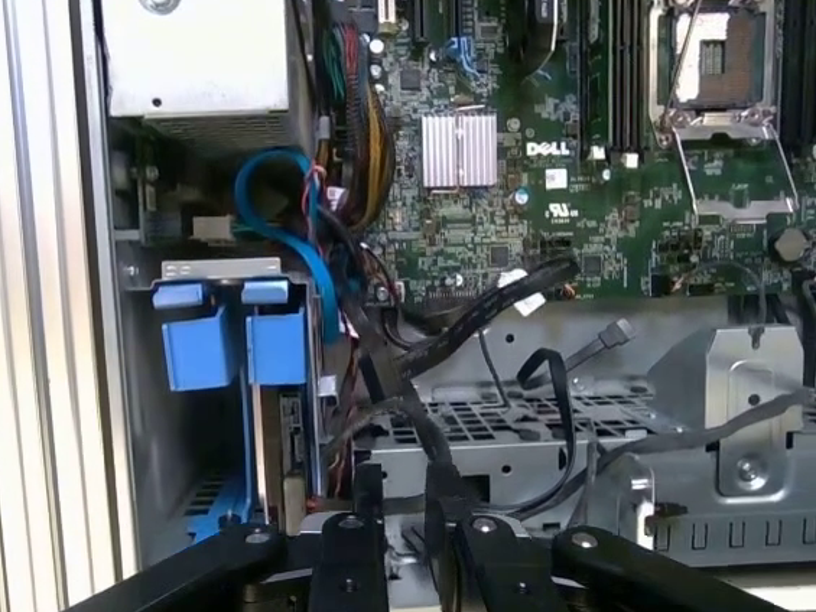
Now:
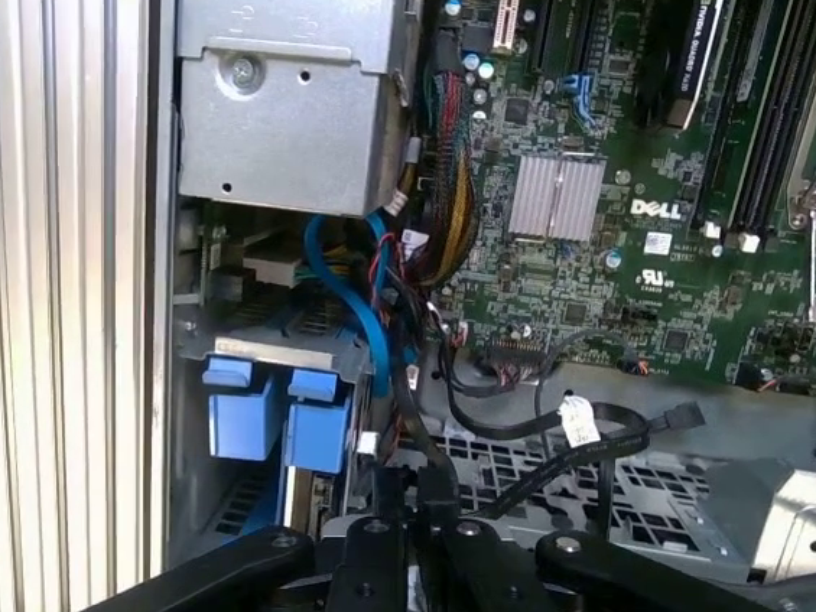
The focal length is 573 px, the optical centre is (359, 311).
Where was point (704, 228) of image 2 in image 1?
[591, 154]
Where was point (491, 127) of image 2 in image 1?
[390, 97]
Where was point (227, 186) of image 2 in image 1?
[157, 101]
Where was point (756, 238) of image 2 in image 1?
[634, 155]
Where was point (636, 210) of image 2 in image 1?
[531, 152]
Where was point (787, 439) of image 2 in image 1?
hidden
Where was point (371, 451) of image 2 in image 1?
[333, 393]
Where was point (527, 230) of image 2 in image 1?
[440, 182]
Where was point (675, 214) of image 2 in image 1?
[564, 150]
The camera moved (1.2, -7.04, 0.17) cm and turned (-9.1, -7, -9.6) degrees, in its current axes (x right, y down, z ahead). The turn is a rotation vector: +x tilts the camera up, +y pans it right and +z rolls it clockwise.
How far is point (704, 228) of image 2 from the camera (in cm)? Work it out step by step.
In image 1: (591, 154)
Lens distortion: small
With the camera's turn undone = (591, 154) rotated by (9.1, 7, 9.6) degrees = (728, 91)
Disparity in y = 91 - 228 = -137 px
Pixels from centre = 91 - 311 = -220 px
Depth = (focal length * move down - pixels from centre * move ahead) / disparity = (573 * (-7.04) - (-220) * 0.17) / (-137) = (-4033.92 - (-37.4)) / (-137) = -3996.52 / (-137) = 29.2 cm
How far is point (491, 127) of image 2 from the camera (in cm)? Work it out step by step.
In image 1: (390, 97)
Lens distortion: small
With the camera's turn undone = (390, 97) rotated by (9.1, 7, 9.6) degrees = (513, -4)
Disparity in y = -4 - 127 = -131 px
Pixels from centre = -4 - 311 = -315 px
Depth = (focal length * move down - pixels from centre * move ahead) / disparity = (573 * (-7.04) - (-315) * 0.17) / (-131) = (-4033.92 - (-53.55)) / (-131) = -3980.37 / (-131) = 30.4 cm
